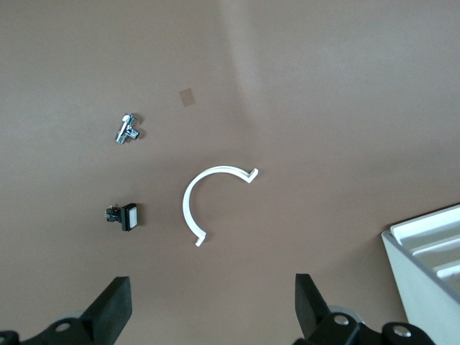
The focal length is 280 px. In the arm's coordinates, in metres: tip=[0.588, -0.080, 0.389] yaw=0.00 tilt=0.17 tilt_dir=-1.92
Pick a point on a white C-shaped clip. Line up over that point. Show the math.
White C-shaped clip: at (237, 172)
Where the gripper would land: (238, 158)
Offset right in the image ≈ -0.001 m
Offset up in the image ≈ -0.025 m
Image right, in the arm's axes = (cos(yaw), sin(yaw)) = (cos(0.00), sin(0.00)) = (1.000, 0.000)
Image up, in the arm's axes = (-sin(yaw), cos(yaw)) = (0.000, 1.000)
Move = offset right × image right + offset up × image up = -0.001 × (1.000, 0.000) + (-0.025) × (0.000, 1.000) = (-0.001, -0.025) m
Goal = tip + move = (0.588, -0.080) + (-0.001, -0.025) = (0.587, -0.105) m
Length of the move = √((-0.001)² + (-0.025)²) = 0.025 m
Lined up before the move (within 0.02 m)? 0.025 ≥ 0.02, so no
